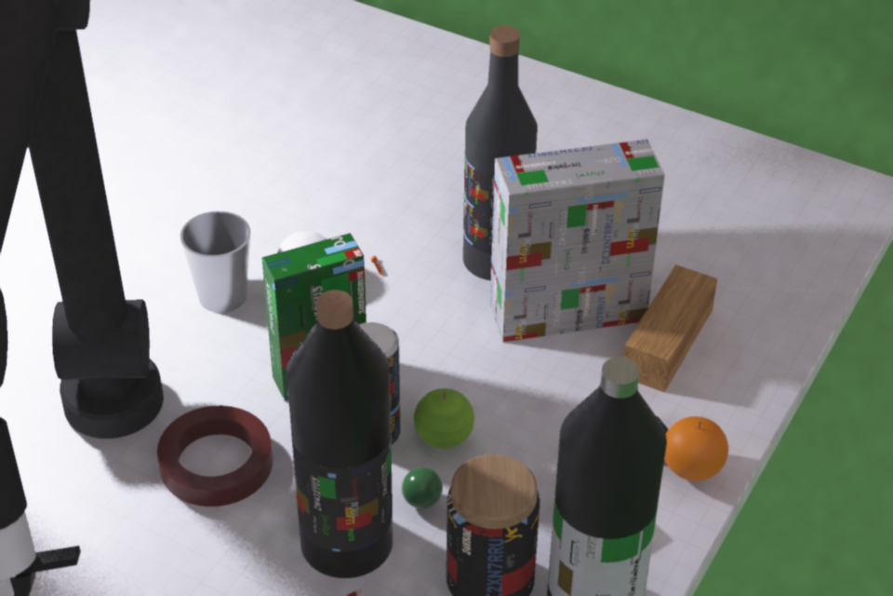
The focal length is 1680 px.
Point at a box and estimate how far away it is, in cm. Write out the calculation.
Location: (574, 238)
Opposite edges: (492, 251), (657, 230)
Size in the image = √((657 - 492)² + (251 - 230)²) = 166 px
Actual size ≈ 17.1 cm
Distance from the camera = focal length × actual size / size in the image = 1680 × 17.1 / 166 = 173.1 cm
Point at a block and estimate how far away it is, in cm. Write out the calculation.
Location: (671, 326)
Opposite edges: (646, 312), (694, 340)
Size in the image = √((694 - 646)² + (340 - 312)²) = 56 px
Actual size ≈ 6.0 cm
Distance from the camera = focal length × actual size / size in the image = 1680 × 6.0 / 56 = 180.0 cm
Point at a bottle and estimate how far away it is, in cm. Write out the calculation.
Location: (492, 140)
Opposite edges: (465, 152), (528, 154)
Size in the image = √((528 - 465)² + (154 - 152)²) = 63 px
Actual size ≈ 6.7 cm
Distance from the camera = focal length × actual size / size in the image = 1680 × 6.7 / 63 = 178.7 cm
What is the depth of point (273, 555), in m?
1.578
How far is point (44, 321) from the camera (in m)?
1.806
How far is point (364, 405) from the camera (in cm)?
140.9
